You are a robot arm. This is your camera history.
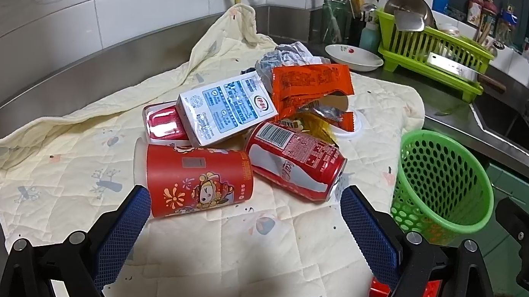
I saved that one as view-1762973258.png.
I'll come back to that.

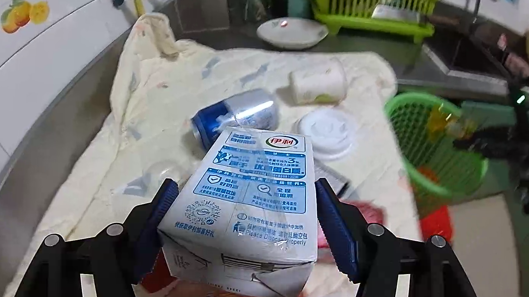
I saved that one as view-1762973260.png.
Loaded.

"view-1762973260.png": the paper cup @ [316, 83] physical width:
6.0 cm
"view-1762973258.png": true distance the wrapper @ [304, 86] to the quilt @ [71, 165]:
35.9 cm
